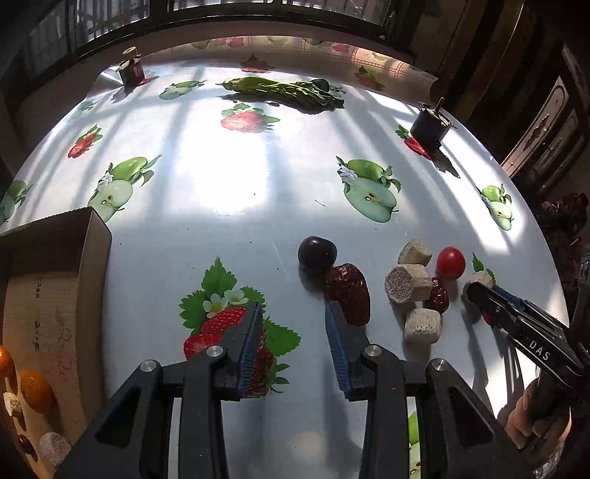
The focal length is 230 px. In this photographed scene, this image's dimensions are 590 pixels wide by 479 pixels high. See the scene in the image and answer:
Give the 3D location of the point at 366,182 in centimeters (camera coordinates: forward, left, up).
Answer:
(22.1, -7.5, 6.8)

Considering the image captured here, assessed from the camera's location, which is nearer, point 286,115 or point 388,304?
point 388,304

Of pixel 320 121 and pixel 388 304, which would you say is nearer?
pixel 388 304

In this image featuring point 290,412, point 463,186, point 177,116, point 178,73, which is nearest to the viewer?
point 290,412

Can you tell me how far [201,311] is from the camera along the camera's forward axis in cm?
13.6

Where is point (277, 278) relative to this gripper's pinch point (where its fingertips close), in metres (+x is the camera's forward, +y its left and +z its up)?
(0.026, 0.011, 0.014)

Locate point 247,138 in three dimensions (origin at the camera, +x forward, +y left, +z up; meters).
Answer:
(0.228, 0.051, 0.123)

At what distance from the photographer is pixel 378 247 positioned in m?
0.183

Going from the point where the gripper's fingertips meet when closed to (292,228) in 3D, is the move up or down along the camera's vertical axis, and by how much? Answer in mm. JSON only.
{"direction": "up", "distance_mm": 50}

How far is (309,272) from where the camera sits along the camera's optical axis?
0.161 metres

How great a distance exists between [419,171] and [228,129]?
9.79 inches

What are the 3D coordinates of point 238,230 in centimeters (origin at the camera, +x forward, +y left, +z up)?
(17.0, 4.2, 1.4)

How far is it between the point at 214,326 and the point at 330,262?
8.8 cm

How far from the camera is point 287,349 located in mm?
134

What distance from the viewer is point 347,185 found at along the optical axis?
21.2 centimetres

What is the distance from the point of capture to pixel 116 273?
135mm

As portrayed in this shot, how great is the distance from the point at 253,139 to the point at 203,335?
20.2 centimetres

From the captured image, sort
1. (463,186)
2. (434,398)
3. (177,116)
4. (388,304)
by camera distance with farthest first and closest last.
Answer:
(463,186) > (177,116) > (388,304) > (434,398)

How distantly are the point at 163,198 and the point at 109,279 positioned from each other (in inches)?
3.33

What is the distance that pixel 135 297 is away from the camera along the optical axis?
0.131 meters

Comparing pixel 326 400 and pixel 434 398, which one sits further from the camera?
pixel 326 400

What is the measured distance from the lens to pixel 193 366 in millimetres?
63

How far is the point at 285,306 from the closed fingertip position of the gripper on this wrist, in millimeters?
19

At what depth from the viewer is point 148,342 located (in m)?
0.119

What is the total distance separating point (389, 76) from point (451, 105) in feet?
2.965

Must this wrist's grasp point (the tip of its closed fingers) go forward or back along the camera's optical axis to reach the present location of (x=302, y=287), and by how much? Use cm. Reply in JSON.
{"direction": "forward", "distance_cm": 2.5}

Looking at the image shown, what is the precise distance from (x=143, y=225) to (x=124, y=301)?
6.6cm
